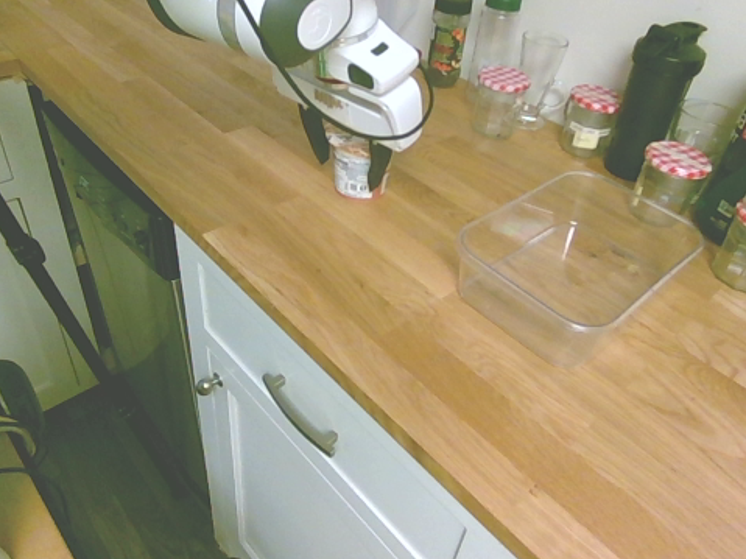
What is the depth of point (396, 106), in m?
0.619
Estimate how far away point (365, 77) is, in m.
0.602
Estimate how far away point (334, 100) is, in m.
0.683
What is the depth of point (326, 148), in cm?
79.1
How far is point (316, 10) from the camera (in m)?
0.507
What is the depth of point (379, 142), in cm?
68.9
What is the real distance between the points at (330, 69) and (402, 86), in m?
0.075
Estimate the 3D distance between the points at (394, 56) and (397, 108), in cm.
5.1
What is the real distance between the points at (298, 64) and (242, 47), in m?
0.049
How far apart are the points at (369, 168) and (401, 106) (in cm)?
12.6
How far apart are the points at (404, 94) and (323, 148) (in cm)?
19.0
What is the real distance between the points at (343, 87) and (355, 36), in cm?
7.4
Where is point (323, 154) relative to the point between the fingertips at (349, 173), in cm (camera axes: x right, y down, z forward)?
-3.4, -2.4, 0.3
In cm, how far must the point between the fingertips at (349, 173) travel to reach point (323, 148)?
4.7
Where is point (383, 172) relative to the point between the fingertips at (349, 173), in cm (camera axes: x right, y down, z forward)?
4.4, 0.2, -4.1
